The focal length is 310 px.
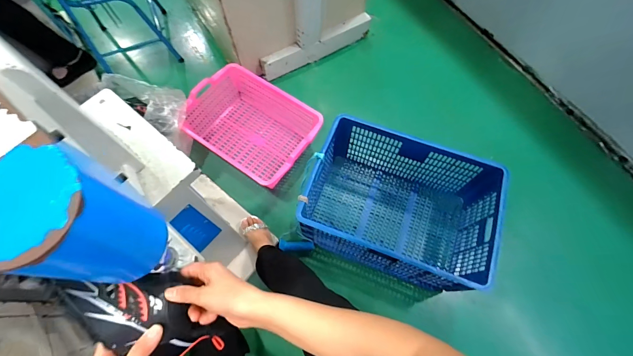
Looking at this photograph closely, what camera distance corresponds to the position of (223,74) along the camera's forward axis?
4.130 feet

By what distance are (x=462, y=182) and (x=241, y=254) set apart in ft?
2.677

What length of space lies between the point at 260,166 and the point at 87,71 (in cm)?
83.2

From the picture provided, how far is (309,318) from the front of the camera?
0.366 meters

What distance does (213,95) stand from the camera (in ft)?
4.165

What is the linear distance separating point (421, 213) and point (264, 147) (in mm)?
682

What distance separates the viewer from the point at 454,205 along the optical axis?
45.15 inches

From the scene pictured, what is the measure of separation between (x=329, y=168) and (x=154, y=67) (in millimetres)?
962

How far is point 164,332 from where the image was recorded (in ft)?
1.232

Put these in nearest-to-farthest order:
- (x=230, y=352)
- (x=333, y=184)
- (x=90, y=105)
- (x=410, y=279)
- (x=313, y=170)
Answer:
(x=90, y=105), (x=230, y=352), (x=313, y=170), (x=410, y=279), (x=333, y=184)

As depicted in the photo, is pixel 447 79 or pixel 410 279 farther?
pixel 447 79

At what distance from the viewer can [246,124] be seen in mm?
1330

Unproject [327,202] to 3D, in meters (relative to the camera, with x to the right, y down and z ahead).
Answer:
(0.044, 0.097, 1.209)

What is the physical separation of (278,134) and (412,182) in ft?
1.914

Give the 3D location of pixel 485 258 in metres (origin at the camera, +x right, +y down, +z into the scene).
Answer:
(0.492, 0.235, 0.898)

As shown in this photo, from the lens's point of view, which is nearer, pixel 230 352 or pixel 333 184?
pixel 230 352

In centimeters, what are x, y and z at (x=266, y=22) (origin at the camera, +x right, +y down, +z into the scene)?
(-19.9, -61.7, 122.1)

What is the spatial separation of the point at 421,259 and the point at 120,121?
1018mm

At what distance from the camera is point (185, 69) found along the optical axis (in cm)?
142.8

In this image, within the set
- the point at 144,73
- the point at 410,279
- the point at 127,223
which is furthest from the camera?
the point at 144,73

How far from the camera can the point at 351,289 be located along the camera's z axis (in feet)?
3.736

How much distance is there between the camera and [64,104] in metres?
0.393

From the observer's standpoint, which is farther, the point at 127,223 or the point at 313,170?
the point at 313,170
